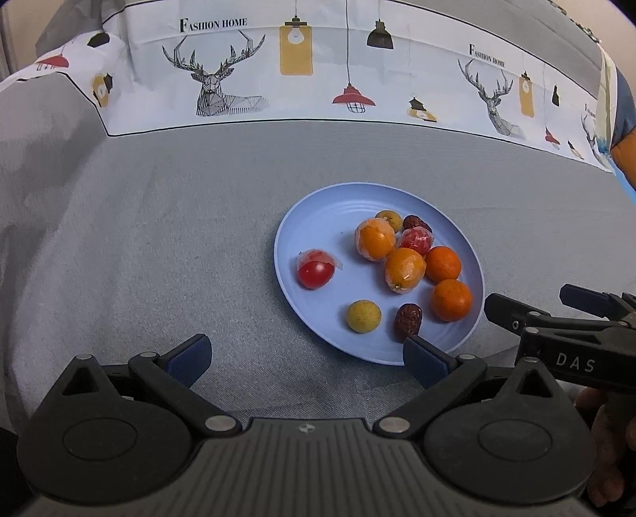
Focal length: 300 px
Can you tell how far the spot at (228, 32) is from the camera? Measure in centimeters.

40.5 cm

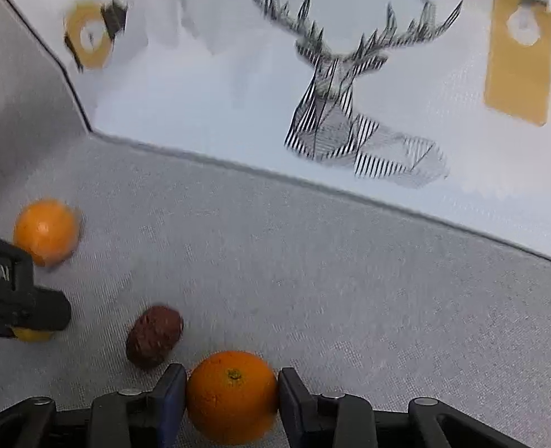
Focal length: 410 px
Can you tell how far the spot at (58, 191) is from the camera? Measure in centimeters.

26.5 cm

